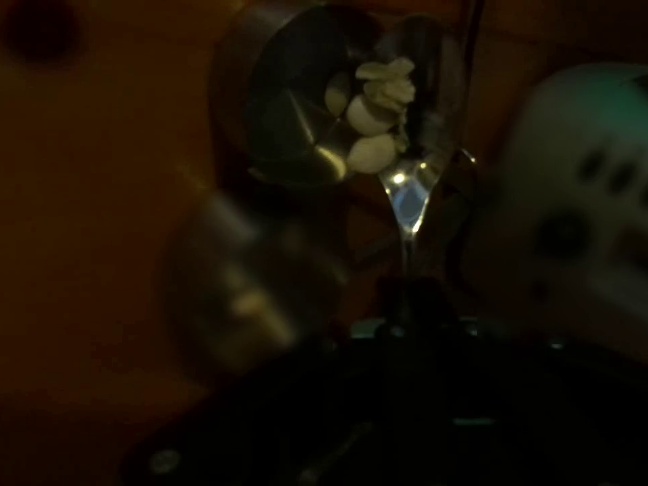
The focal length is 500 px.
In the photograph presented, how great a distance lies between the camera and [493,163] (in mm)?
278

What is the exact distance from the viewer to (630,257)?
234mm

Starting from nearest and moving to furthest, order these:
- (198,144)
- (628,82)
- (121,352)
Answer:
(198,144)
(121,352)
(628,82)

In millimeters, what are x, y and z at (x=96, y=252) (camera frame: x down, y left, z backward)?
(3, 79, -171)

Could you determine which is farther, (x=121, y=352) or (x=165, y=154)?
(x=121, y=352)

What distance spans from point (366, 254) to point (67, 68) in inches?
6.42

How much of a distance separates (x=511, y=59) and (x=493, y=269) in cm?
11.4

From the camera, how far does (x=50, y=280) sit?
16.6 centimetres

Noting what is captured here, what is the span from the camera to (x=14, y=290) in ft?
0.53

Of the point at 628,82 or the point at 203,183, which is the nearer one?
the point at 203,183

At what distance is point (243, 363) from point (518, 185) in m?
0.17

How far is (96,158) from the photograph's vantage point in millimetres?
156

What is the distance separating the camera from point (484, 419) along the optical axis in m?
0.10

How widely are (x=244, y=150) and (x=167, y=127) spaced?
0.03 m

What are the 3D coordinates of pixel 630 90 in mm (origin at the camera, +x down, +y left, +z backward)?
(-76, -152, -247)

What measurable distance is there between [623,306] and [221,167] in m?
0.19

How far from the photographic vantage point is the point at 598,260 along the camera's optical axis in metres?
0.24

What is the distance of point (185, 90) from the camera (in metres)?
0.16

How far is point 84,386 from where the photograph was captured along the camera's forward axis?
0.20 meters

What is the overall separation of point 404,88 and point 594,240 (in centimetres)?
14.3

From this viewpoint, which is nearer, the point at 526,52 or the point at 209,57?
the point at 209,57

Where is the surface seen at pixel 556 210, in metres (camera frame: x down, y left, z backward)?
(-0.016, -0.115, -0.247)

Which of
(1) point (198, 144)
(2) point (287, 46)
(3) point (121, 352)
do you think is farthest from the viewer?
(3) point (121, 352)
